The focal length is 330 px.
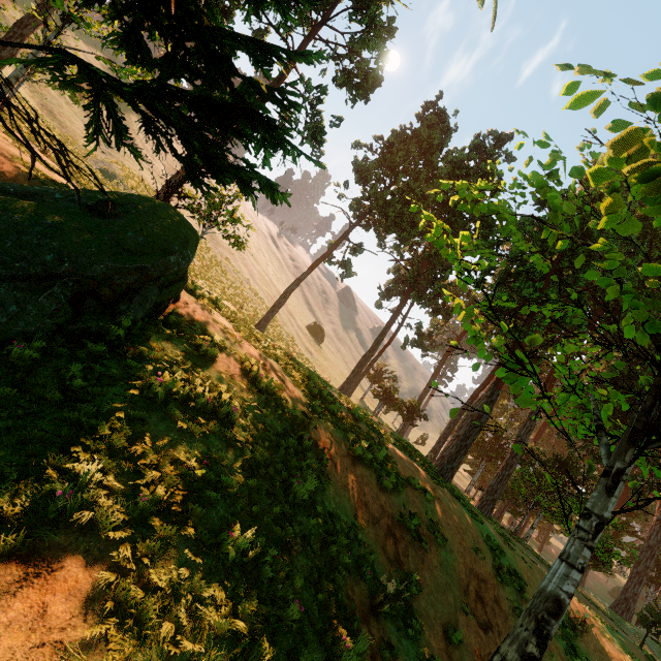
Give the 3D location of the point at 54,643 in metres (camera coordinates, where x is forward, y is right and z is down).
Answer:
(2.94, -2.46, 2.79)

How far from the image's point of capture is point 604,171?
383 centimetres

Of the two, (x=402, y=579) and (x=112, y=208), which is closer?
(x=112, y=208)

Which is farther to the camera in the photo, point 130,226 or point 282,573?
point 130,226

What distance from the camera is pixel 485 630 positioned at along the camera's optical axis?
9.95 metres

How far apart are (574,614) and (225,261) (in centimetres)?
3642

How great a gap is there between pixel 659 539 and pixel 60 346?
148 feet

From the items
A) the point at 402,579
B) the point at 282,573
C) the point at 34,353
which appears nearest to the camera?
the point at 282,573

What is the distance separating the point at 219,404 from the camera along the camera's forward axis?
22.3 feet

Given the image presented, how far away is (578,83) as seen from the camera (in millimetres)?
3723

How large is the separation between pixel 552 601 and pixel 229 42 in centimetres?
846

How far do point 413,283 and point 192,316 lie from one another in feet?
68.5

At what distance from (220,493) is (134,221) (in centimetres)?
619

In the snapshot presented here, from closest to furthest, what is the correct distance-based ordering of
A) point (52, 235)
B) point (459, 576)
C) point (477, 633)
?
point (52, 235) < point (477, 633) < point (459, 576)

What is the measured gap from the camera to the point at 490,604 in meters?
10.8

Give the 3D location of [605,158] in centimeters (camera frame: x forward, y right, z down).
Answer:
(373, 311, -194)

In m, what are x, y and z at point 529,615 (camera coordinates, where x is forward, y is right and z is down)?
(4.60, 2.77, 3.96)

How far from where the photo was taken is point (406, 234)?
24859mm

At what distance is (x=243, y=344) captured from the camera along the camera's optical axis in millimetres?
10656

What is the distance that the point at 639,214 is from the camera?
2400 cm

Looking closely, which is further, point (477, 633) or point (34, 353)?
point (477, 633)

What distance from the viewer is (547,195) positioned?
6.84 meters

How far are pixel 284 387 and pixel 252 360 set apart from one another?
4.93ft
